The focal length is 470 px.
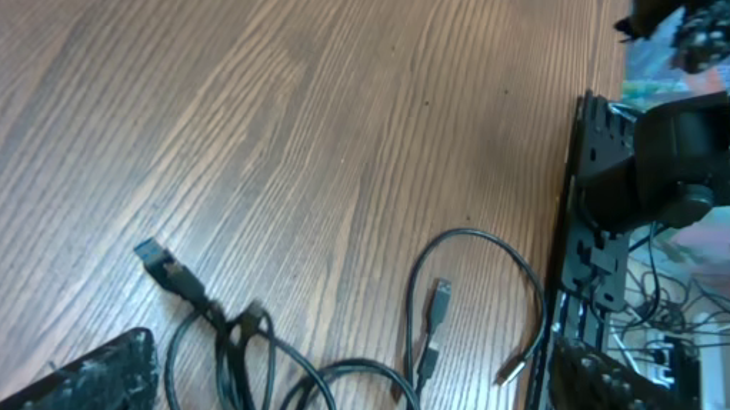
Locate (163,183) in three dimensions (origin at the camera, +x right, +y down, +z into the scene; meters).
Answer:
(-0.162, -0.017, 0.372)

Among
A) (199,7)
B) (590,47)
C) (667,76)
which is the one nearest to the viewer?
(199,7)

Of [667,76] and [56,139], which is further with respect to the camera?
[667,76]

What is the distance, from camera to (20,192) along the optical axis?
0.338m

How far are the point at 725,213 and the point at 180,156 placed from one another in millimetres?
1504

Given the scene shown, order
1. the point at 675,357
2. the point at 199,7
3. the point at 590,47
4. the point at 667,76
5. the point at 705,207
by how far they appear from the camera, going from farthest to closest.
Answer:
the point at 675,357, the point at 667,76, the point at 590,47, the point at 199,7, the point at 705,207

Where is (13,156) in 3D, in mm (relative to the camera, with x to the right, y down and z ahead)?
(-265, -37, 344)

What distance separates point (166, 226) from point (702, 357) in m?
1.828

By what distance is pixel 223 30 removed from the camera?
1.430 feet

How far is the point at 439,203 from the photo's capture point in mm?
443

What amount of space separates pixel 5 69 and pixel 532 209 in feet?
1.589

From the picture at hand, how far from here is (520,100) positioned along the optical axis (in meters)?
0.521

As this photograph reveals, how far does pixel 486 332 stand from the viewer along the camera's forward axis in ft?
1.355

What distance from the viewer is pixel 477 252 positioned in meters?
0.437

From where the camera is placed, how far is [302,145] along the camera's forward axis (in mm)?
420

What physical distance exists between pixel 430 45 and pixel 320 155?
0.632ft

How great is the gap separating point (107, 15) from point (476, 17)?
0.391 metres

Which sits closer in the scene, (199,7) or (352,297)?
(352,297)

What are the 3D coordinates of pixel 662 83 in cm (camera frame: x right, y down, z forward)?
(63.2, -25.9, 97.8)

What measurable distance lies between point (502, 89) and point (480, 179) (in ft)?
0.400

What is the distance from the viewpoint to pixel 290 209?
1.300 feet

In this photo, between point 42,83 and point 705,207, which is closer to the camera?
point 705,207

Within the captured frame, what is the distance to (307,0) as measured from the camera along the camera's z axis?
1.569ft
